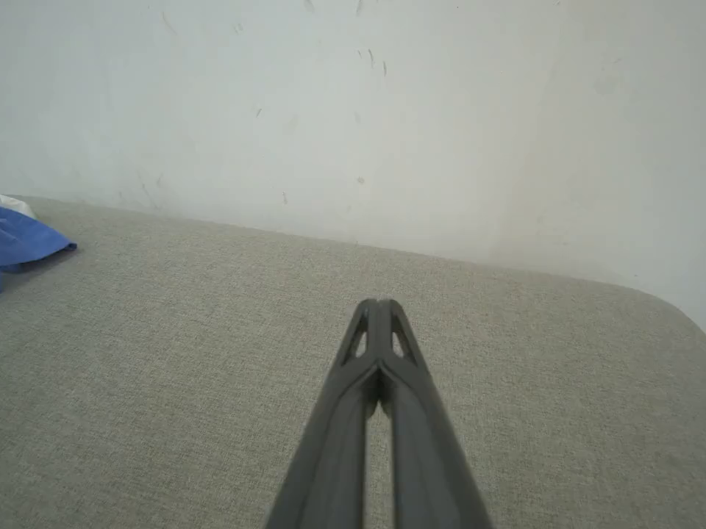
(1) Would the spot at (193, 419) be more than 10 centimeters from the camera in this shot? (yes/no)
Solution: Yes.
(2) How far is the spot at (138, 112) from the spot at (218, 508)?
Solution: Approx. 59.3 centimeters.
(3) camera distance: the spot at (408, 73) less than the spot at (134, 102)? (yes/no)
Solution: Yes.
(4) Is the spot at (138, 112) set back farther from the camera than the spot at (218, 508)? (yes/no)
Solution: Yes.
(5) What's the depth of the spot at (135, 447) in this frame?
Solution: Approx. 22.6 centimeters.
(6) What's the range from the camera to the spot at (143, 59)?
Solution: Approx. 52.8 centimeters.
(7) need distance the spot at (143, 59) to the spot at (135, 447)
Solution: Approx. 53.4 centimeters.
(8) Can you measure the spot at (193, 419) to the spot at (134, 102)?
Solution: Approx. 53.7 centimeters.
